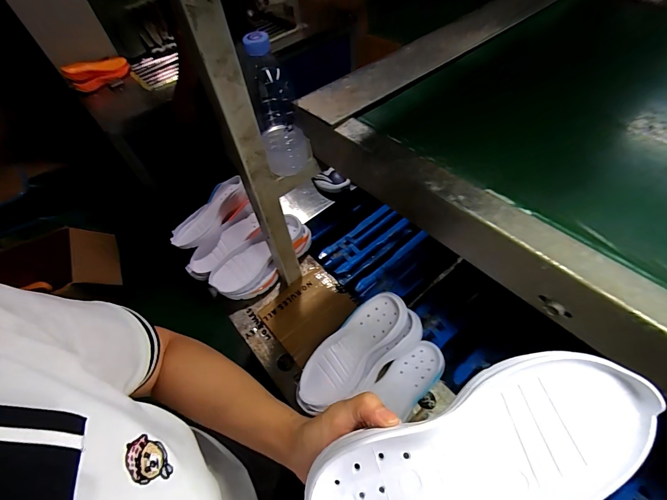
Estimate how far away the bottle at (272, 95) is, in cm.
47.2
